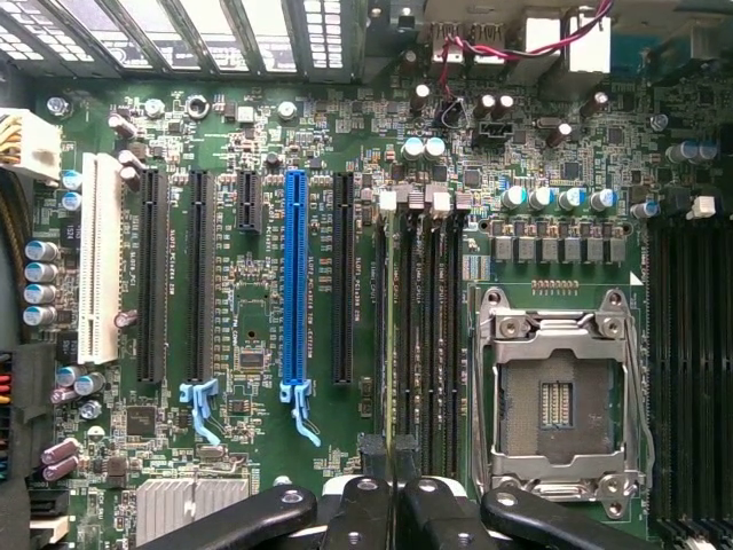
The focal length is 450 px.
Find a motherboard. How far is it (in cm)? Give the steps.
Pixel: (301, 272)
Opposite edges: (25, 315), (647, 303)
Apparent span = √((647 − 25)² + (315 − 303)²) = 622 px
True span ≈ 27.1 cm
Distance = focal length × true span ÷ apparent span = 450 × 27.1 ÷ 622 = 19.6 cm
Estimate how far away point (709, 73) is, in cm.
21.0
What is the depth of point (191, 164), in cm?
19.8
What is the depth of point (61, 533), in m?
0.188
